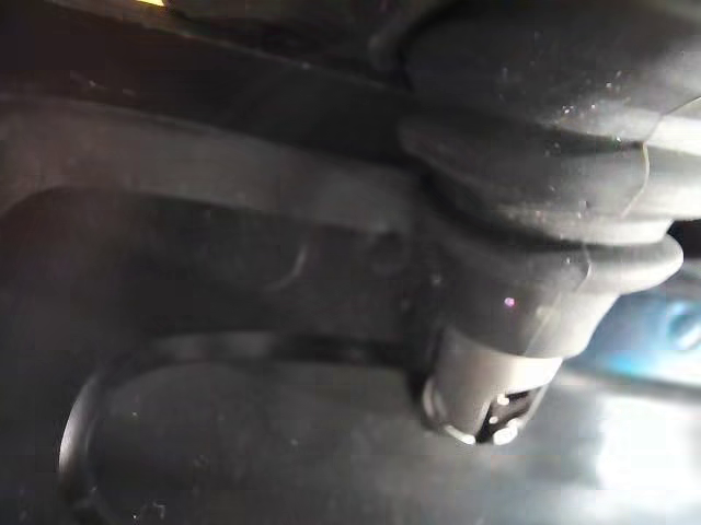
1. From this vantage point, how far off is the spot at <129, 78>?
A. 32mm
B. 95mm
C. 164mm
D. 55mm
B. 95mm
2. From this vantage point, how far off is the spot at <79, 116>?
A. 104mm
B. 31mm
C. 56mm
A. 104mm
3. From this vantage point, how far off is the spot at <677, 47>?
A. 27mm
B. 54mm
B. 54mm
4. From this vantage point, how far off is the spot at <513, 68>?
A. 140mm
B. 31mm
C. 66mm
C. 66mm
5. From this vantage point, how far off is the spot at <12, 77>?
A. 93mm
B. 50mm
A. 93mm
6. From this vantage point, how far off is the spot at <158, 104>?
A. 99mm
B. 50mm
A. 99mm
